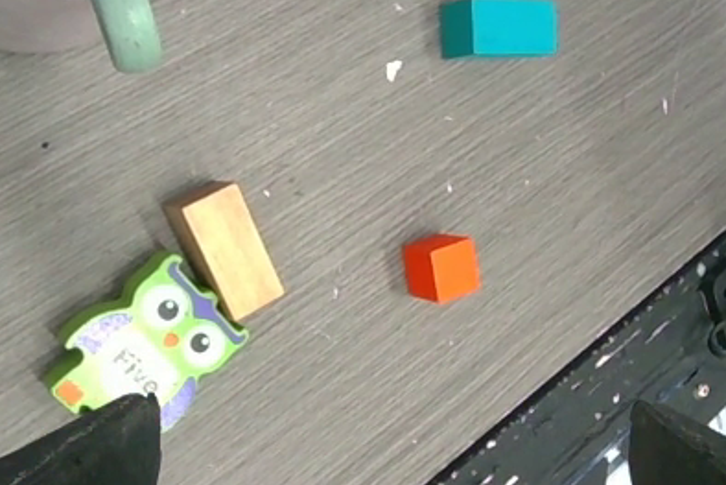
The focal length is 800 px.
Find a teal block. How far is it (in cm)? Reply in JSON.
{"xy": [489, 26], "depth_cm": 35.7}
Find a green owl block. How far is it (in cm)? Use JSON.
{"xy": [148, 340], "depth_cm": 30.6}
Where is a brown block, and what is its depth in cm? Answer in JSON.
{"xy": [207, 214], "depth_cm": 30.4}
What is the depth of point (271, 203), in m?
0.34
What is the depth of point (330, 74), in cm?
34.7
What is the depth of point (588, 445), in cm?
47.5
